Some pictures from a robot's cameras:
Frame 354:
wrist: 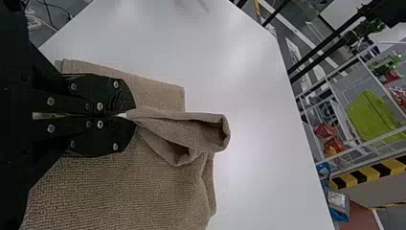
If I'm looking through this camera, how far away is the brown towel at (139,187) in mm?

about 238mm

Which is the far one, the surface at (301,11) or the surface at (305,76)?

the surface at (301,11)

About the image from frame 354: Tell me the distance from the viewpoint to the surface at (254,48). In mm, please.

about 713mm

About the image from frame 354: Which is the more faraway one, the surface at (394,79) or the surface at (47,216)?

the surface at (394,79)

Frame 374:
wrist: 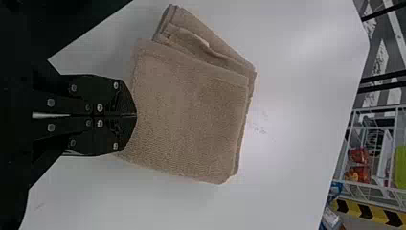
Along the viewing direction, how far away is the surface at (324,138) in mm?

about 536mm

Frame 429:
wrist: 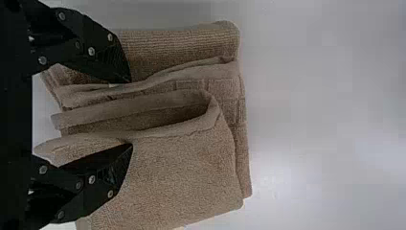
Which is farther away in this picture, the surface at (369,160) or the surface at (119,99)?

the surface at (369,160)

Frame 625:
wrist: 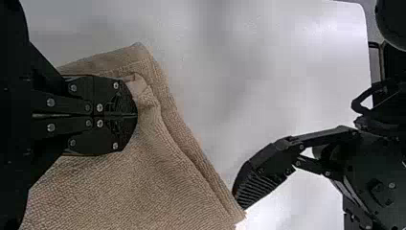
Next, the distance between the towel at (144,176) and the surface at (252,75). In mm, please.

about 194mm

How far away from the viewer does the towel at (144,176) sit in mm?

about 202mm

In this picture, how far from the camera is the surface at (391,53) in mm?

about 1523mm

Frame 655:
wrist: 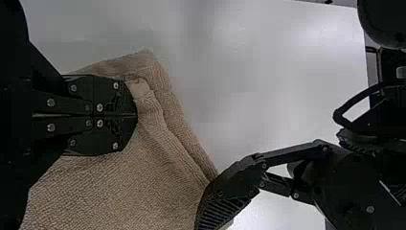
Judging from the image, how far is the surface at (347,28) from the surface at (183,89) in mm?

about 426mm

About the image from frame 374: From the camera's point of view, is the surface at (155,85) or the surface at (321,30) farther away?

the surface at (321,30)

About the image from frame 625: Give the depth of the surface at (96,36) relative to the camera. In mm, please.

about 188mm

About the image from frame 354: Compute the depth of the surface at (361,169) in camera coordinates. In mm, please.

about 1886mm

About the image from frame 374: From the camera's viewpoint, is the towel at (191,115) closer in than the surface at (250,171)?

yes

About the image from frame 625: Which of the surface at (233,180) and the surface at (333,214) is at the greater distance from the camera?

the surface at (333,214)

